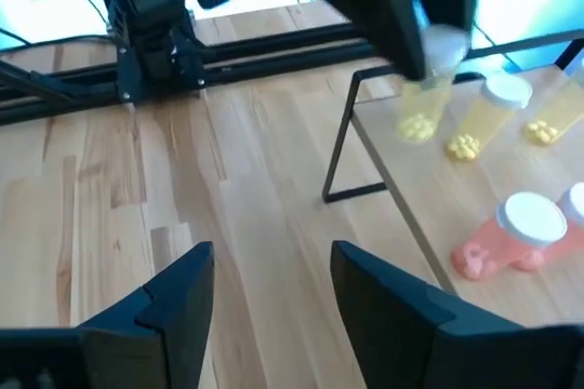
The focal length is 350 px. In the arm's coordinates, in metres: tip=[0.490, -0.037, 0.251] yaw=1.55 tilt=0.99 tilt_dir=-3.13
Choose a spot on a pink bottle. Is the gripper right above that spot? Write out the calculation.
Pink bottle: pixel (513, 238)
Where the gripper would land: (269, 380)
Gap right in the picture ≈ 0.117 m
Gap up in the picture ≈ 0.033 m
Picture right, in the arm's axes = (cos(yaw), sin(yaw)) = (cos(1.55), sin(1.55)) = (0.021, 1.000)
Picture up, in the arm's axes = (-sin(yaw), cos(yaw)) = (-1.000, 0.021)
Move = gap right × picture right + gap up × picture up = 0.117 × (0.021, 1.000) + 0.033 × (-1.000, 0.021) = (-0.031, 0.118) m
Target = tip + move = (0.490, -0.037) + (-0.031, 0.118) = (0.459, 0.081) m
Length of the move = √((-0.031)² + 0.118²) = 0.122 m
Lined up (within 0.02 m)? 0.122 ≥ 0.02, so no
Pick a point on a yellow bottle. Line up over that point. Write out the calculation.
Yellow bottle: pixel (503, 98)
Where the gripper would land: (269, 380)
Gap right in the picture ≈ 0.146 m
Gap up in the picture ≈ 0.125 m
Picture right, in the arm's axes = (cos(yaw), sin(yaw)) = (cos(1.55), sin(1.55)) = (0.021, 1.000)
Picture up, in the arm's axes = (-sin(yaw), cos(yaw)) = (-1.000, 0.021)
Move = gap right × picture right + gap up × picture up = 0.146 × (0.021, 1.000) + 0.125 × (-1.000, 0.021) = (-0.122, 0.149) m
Target = tip + move = (0.490, -0.037) + (-0.122, 0.149) = (0.368, 0.112) m
Length of the move = √((-0.122)² + 0.149²) = 0.193 m
Lined up already (within 0.02 m)? 0.193 ≥ 0.02, so no
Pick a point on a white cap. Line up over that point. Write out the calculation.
White cap: pixel (530, 216)
Where the gripper would land: (269, 380)
Gap right in the picture ≈ 0.123 m
Gap up in the picture ≈ 0.040 m
Picture right, in the arm's axes = (cos(yaw), sin(yaw)) = (cos(1.55), sin(1.55)) = (0.021, 1.000)
Picture up, in the arm's axes = (-sin(yaw), cos(yaw)) = (-1.000, 0.021)
Move = gap right × picture right + gap up × picture up = 0.123 × (0.021, 1.000) + 0.040 × (-1.000, 0.021) = (-0.037, 0.124) m
Target = tip + move = (0.490, -0.037) + (-0.037, 0.124) = (0.453, 0.087) m
Length of the move = √((-0.037)² + 0.124²) = 0.129 m
Lined up already (within 0.02 m)? 0.129 ≥ 0.02, so no
